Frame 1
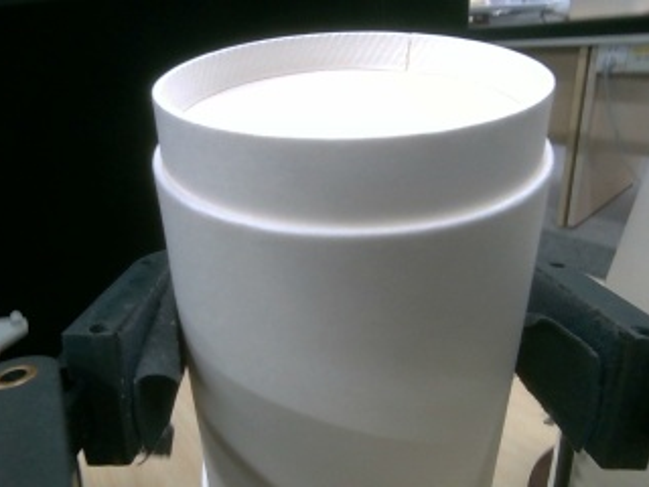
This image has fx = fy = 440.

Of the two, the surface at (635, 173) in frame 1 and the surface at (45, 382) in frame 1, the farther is the surface at (635, 173) in frame 1.
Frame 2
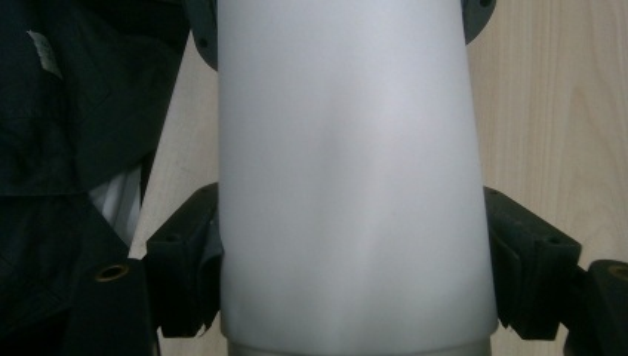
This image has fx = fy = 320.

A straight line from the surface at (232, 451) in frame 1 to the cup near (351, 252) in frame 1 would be 0.046m long.
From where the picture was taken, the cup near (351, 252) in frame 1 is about 0.051m away.
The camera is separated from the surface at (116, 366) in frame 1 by 0.065m.
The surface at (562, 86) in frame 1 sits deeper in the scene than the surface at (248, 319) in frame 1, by 1.535m.
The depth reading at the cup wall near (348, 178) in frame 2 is 0.065m.
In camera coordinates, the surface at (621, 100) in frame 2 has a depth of 0.209m.
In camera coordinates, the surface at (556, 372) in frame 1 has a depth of 0.081m.
